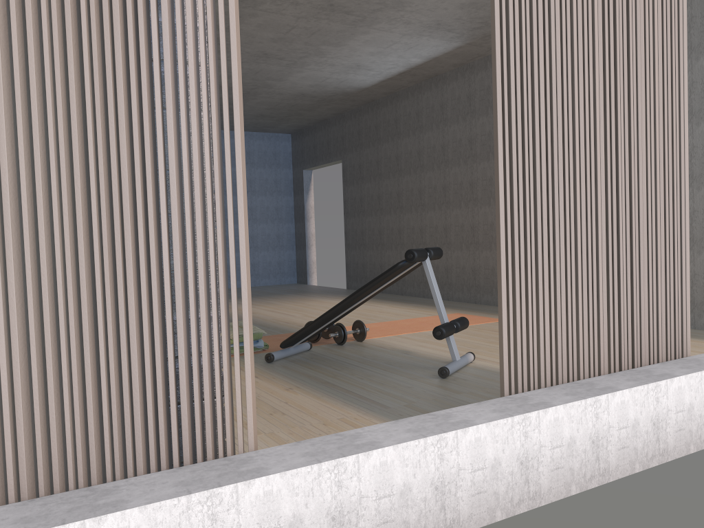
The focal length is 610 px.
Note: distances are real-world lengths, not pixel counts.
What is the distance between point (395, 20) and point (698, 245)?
10.4ft

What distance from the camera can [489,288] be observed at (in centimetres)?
687

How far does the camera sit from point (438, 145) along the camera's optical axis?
296 inches

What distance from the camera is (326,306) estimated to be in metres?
7.41

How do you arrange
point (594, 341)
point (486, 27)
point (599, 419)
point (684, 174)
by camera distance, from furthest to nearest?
point (486, 27) → point (684, 174) → point (594, 341) → point (599, 419)

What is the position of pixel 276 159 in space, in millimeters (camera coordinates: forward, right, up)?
(11136, -1375, 1915)

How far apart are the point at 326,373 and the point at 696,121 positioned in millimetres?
3495

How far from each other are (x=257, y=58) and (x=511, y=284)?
513cm

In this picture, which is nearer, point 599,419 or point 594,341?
point 599,419

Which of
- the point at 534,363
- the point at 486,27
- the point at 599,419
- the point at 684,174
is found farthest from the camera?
the point at 486,27

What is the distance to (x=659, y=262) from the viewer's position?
256 centimetres

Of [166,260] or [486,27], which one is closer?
[166,260]

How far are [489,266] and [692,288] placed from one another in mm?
2331

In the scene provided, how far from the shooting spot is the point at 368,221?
9044 mm

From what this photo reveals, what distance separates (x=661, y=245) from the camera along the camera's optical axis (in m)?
2.58

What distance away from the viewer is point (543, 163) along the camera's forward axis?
7.28ft

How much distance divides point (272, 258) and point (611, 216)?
29.7 feet

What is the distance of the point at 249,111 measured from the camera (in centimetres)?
917

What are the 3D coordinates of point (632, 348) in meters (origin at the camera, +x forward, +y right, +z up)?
(2.52, 1.16, -0.35)

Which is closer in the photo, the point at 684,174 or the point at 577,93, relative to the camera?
the point at 577,93

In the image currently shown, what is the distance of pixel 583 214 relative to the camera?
2329 mm

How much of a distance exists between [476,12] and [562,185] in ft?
12.0

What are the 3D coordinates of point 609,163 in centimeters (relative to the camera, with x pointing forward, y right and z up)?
(239, 101, 39)
